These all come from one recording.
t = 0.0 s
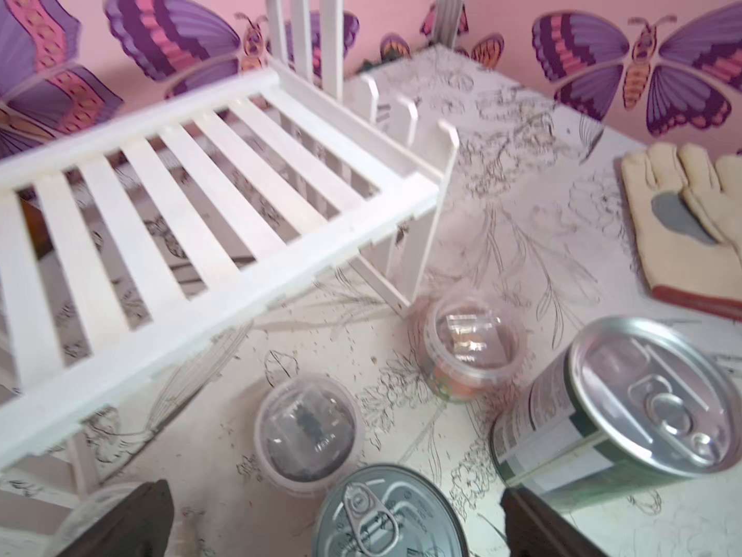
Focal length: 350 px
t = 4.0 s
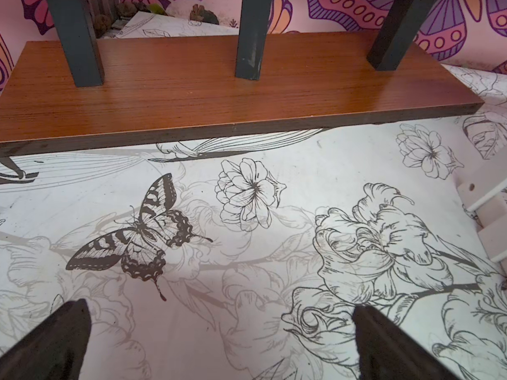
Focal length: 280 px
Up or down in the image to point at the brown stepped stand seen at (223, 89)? Up
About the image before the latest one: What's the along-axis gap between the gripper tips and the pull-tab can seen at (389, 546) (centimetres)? 3.7 cm
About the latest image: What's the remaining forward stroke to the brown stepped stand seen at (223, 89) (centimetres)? 21.1 cm
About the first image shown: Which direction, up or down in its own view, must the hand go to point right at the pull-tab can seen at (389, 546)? Down
